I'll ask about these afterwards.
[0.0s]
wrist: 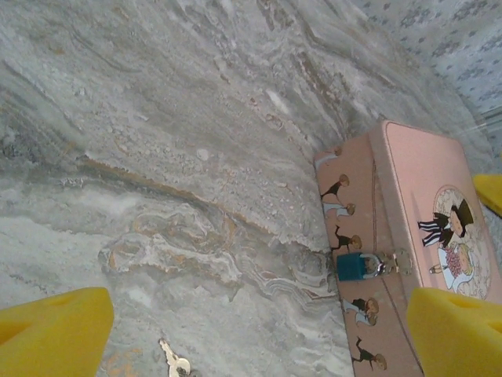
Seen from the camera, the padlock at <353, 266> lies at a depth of 28 cm.
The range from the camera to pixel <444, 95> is 63 cm.
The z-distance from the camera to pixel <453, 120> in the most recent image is 62 cm.
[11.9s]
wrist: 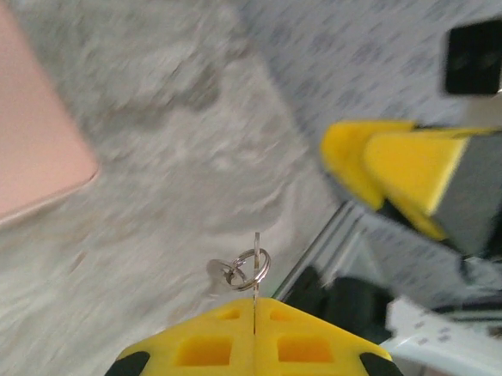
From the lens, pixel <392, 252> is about 72 cm away.
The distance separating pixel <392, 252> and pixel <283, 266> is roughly 32 cm.
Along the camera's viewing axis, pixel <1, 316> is 27 cm out.
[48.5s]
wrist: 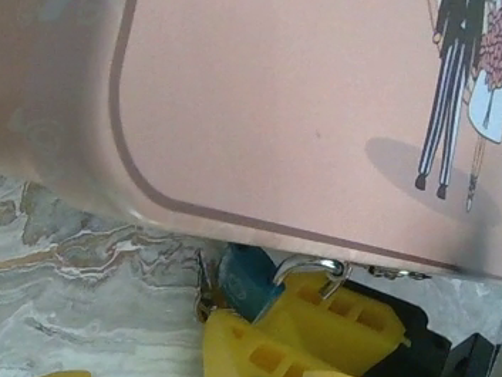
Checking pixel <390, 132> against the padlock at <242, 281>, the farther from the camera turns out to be the padlock at <242, 281>.
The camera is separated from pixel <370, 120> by 11 cm.
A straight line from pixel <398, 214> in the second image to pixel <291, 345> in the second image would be 16 cm long.
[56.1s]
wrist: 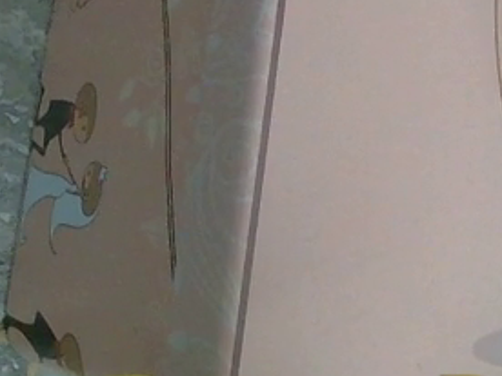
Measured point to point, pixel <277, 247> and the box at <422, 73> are 5 cm apart.
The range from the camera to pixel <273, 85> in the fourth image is 11 cm.
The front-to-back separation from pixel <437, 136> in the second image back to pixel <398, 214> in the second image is 7 cm.
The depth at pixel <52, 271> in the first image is 17 cm.
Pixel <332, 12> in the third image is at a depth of 9 cm.
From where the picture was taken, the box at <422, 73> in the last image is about 13 cm away.
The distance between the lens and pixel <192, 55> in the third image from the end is 52 cm.
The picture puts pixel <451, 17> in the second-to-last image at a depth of 13 cm.
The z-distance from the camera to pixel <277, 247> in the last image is 11 cm.
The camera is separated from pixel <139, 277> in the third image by 18 cm.
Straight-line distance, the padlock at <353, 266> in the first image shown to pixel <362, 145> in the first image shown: 11 cm.
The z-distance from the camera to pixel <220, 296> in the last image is 10 cm.
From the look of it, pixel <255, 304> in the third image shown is 20 cm from the camera.
